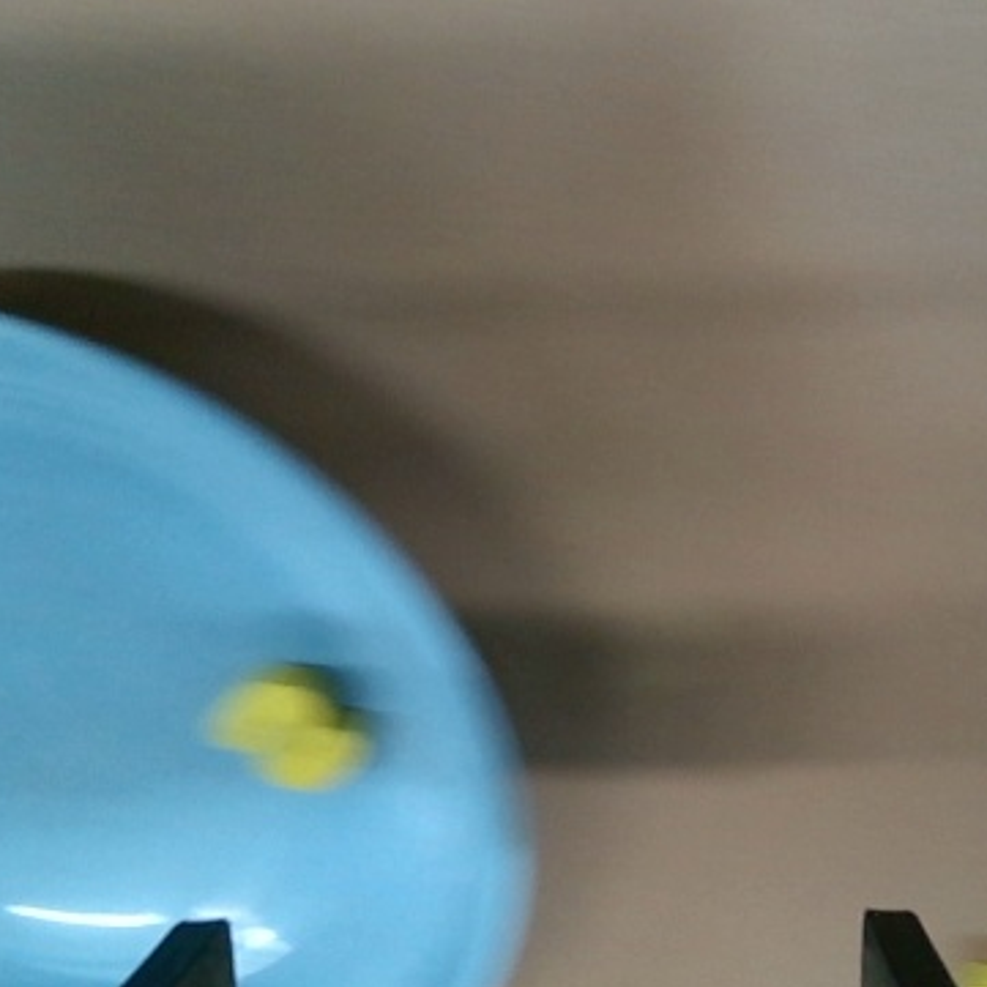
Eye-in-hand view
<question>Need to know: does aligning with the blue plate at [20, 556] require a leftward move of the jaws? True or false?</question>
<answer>True.</answer>
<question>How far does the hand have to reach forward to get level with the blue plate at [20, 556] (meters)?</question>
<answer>Approximately 0.031 m.</answer>
